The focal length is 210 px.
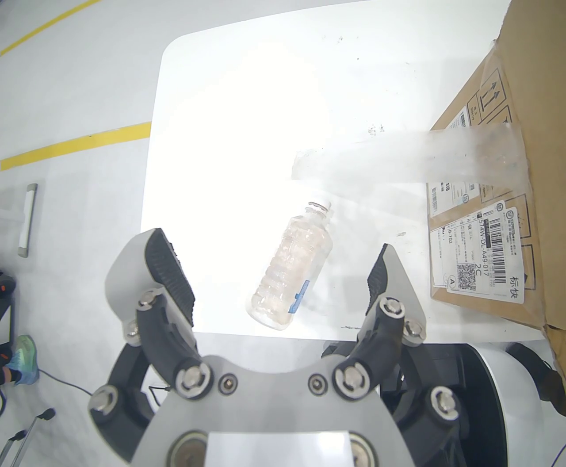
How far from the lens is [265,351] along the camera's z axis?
84.3 cm

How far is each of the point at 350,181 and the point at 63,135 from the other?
186.5 cm

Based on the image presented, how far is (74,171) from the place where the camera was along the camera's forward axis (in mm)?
1209

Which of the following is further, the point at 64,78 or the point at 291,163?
the point at 64,78

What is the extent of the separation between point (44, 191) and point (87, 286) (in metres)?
0.734

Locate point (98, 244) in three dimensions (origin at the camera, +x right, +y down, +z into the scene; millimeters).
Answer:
(-954, 49, 1105)

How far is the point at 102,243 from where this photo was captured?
43.33 inches

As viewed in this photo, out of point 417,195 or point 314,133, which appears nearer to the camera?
point 417,195

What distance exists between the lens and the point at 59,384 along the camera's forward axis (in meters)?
1.040

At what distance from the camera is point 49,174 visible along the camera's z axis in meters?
1.250

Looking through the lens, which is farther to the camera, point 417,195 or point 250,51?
point 250,51

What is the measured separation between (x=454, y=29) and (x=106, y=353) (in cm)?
164.9

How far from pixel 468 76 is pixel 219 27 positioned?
47.2 cm

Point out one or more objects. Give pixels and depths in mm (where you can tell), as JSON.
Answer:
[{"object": "box", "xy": [508, 177]}, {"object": "table", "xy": [248, 110], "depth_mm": 372}]

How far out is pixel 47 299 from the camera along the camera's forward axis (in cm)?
112.4

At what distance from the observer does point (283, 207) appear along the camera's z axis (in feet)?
1.103

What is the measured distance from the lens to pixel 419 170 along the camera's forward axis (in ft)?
0.982

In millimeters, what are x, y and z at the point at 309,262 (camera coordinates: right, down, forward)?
(44, 34, 265)
